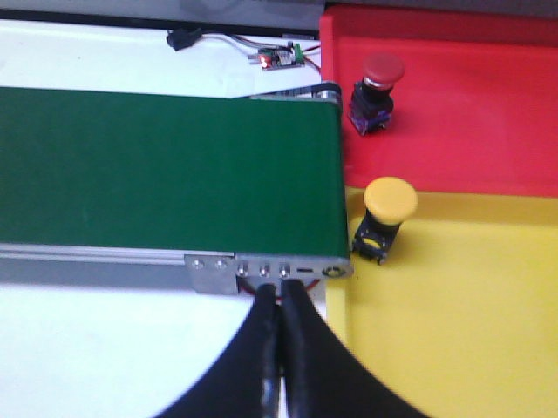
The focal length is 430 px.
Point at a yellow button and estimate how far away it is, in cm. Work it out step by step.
Location: (390, 198)
Endpoints: (377, 179), (404, 219)
Size in the image = √((404 - 377)² + (219 - 179)²) = 48 px
Actual size ≈ 3.6 cm
Depth = focal length · actual size / size in the image = 430 · 3.6 / 48 = 32.2 cm
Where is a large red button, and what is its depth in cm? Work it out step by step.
Location: (384, 69)
Endpoints: (364, 68), (404, 68)
Size in the image = 404 - 364 = 40 px
Actual size ≈ 3.5 cm
Depth = focal length · actual size / size in the image = 430 · 3.5 / 40 = 37.6 cm
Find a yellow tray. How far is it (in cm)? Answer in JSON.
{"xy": [452, 322], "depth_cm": 33.4}
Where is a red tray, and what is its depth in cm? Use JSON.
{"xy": [473, 128], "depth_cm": 43.9}
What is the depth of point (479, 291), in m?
0.348
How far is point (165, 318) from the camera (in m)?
0.332
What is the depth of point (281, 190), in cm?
31.5
